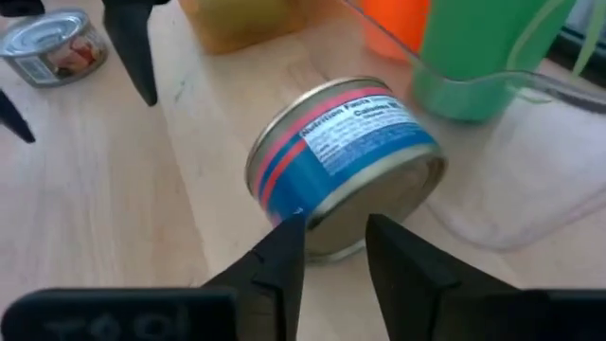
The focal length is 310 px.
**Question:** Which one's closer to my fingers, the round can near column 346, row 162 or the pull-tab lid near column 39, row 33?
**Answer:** The round can.

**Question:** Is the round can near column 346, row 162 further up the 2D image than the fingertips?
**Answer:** Yes.

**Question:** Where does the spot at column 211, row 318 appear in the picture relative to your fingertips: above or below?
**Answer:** Below.

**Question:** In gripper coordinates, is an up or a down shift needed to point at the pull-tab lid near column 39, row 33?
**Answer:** Up.

